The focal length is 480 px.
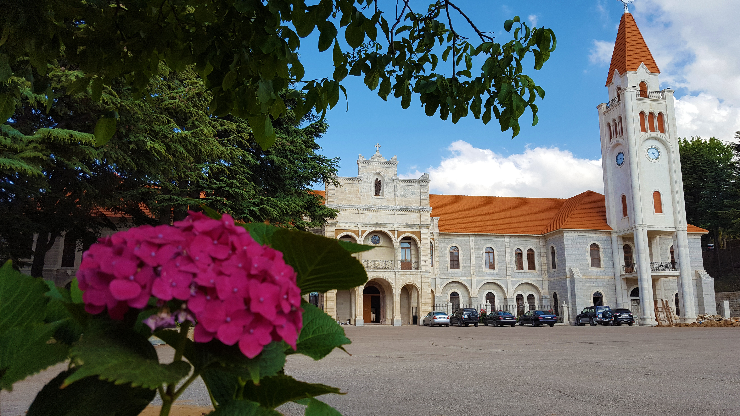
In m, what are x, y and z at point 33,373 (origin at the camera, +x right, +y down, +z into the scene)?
(-0.57, 0.28, 0.82)

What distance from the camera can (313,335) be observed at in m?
1.20

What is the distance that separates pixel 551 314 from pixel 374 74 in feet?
109

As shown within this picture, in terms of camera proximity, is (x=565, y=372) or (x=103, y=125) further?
(x=565, y=372)

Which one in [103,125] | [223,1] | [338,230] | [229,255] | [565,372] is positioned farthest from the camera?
[338,230]

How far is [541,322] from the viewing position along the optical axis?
3344 cm

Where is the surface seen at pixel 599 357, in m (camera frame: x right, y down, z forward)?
(4.61, 3.01, 9.73)

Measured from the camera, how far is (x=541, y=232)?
41.7 metres

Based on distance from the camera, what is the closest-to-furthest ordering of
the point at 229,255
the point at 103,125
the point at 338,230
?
1. the point at 229,255
2. the point at 103,125
3. the point at 338,230

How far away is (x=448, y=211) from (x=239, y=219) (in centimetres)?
2903

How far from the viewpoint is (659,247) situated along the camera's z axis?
37938mm

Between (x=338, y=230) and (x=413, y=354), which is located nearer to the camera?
(x=413, y=354)

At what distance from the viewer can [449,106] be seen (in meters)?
4.07

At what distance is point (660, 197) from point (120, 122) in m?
35.9

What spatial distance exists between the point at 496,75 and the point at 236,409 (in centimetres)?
339

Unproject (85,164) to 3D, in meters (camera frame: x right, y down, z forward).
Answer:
(-8.89, -1.35, 15.15)

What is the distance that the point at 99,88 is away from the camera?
10.3 feet

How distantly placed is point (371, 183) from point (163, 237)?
37.6m

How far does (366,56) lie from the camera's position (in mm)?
3889

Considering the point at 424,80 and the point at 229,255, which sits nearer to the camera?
the point at 229,255

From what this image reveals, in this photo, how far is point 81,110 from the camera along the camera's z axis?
14.3 m

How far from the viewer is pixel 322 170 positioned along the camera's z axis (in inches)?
869

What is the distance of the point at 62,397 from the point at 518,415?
14.0 ft
